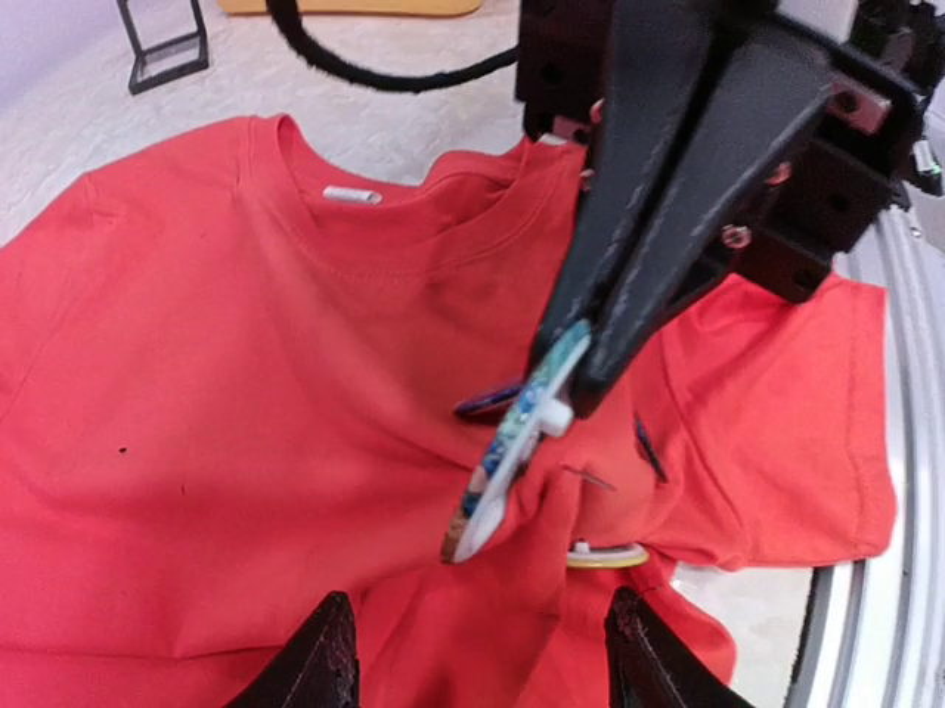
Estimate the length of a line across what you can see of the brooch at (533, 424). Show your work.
Actual span ≈ 3.9 cm
Edges: (448, 561), (590, 335)
Apparent span = √((590 − 448)² + (561 − 335)²) = 267 px
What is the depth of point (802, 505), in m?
0.163
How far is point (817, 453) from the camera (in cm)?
17.6
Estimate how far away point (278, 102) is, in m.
0.301
